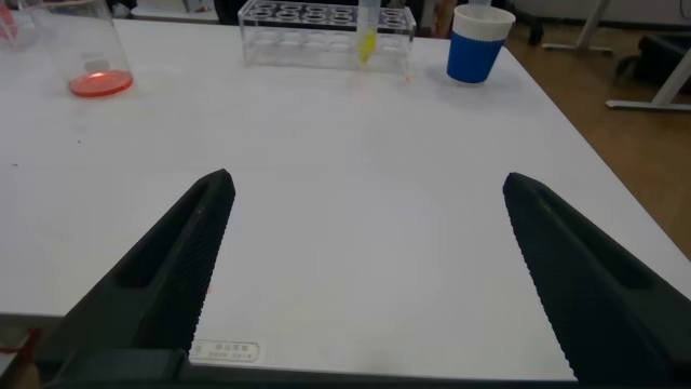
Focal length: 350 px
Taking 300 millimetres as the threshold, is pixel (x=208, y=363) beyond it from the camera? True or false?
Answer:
false
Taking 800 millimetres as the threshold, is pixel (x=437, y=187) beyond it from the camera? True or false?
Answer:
false
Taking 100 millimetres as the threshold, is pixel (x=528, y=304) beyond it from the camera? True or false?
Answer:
true
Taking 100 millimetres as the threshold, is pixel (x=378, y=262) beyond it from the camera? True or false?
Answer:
true
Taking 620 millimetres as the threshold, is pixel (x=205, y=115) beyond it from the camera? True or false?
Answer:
false
